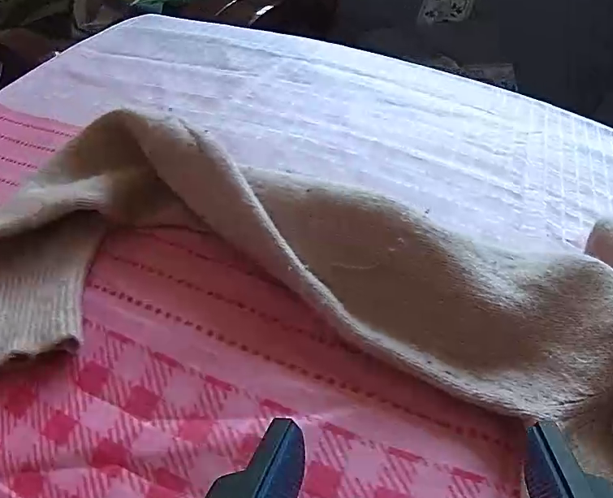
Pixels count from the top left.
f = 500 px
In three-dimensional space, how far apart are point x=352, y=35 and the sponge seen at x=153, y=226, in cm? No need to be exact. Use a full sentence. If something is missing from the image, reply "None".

None

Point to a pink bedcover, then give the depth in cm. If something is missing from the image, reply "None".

x=125, y=455, 16 cm

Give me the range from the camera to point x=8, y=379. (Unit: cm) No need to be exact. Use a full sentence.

As far as I can tell, point x=8, y=379 is 18 cm from the camera.

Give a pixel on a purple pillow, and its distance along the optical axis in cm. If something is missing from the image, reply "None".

None

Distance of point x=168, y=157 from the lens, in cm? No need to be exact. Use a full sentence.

Looking through the camera, point x=168, y=157 is about 24 cm away.

